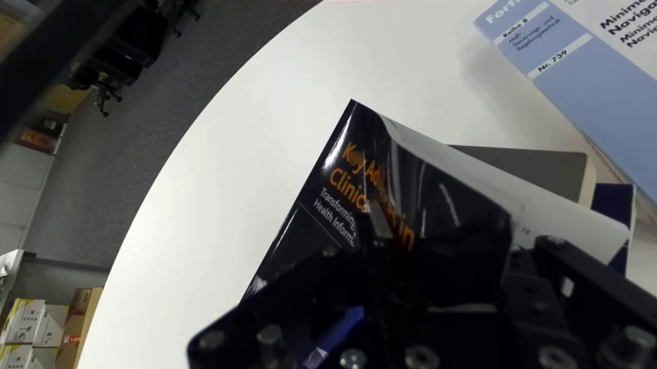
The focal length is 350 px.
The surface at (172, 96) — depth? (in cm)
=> 338.9 cm
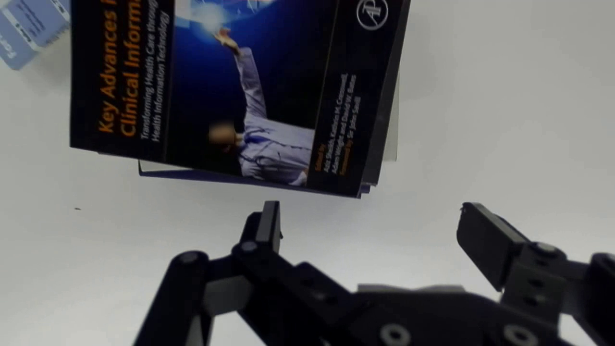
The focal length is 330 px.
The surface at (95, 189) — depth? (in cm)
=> 38.9 cm
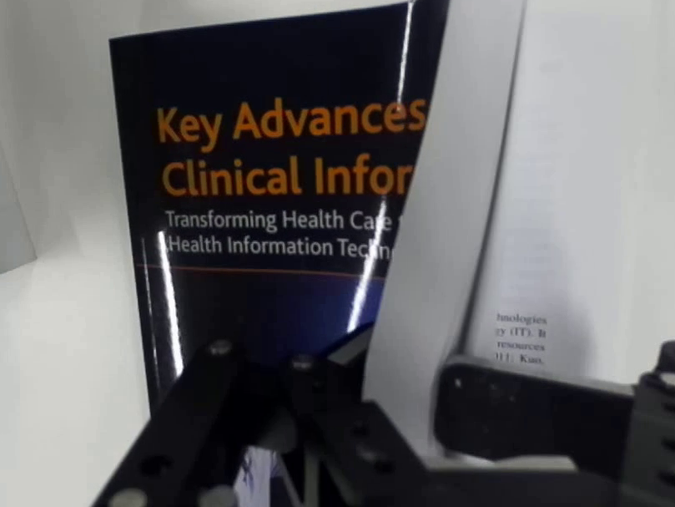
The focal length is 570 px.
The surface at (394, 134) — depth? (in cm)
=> 16.5 cm
